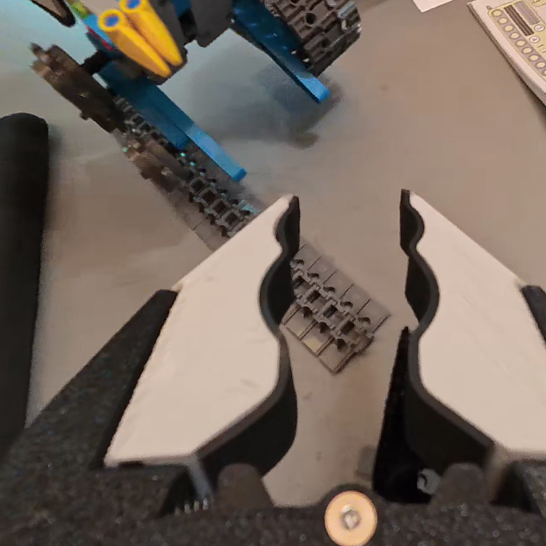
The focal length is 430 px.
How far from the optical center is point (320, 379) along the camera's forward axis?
206mm

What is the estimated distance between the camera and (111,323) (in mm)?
263

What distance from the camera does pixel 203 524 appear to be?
0.183 ft

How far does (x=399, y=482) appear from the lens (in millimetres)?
176

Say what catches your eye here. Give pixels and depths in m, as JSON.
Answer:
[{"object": "loose grey track strip", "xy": [331, 317], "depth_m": 0.216}, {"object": "grey desk", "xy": [426, 116], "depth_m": 0.240}]

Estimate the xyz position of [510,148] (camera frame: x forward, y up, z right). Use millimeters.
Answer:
(212, 68, 131)

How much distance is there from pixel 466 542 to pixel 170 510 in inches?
1.49

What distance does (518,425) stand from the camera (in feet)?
0.202

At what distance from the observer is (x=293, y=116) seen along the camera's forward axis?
27.7cm

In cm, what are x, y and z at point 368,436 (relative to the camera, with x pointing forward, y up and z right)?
(18.8, -7.0, 4.3)

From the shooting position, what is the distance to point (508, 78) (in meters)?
0.229

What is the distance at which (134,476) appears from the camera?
6.7 cm
